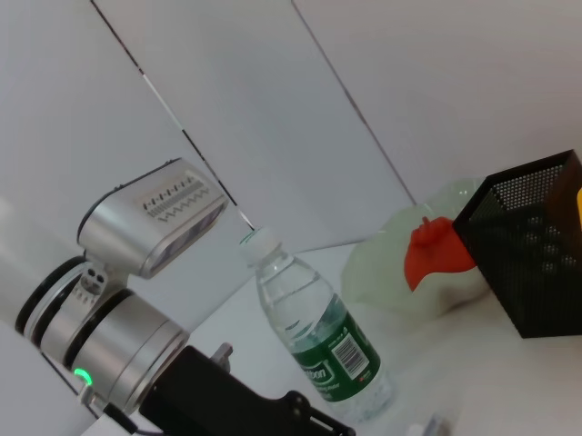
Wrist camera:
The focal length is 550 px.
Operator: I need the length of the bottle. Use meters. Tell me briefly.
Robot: It's 0.179 m long.
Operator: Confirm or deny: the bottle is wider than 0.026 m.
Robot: yes
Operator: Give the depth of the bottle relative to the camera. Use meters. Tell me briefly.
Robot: The depth is 0.433 m.
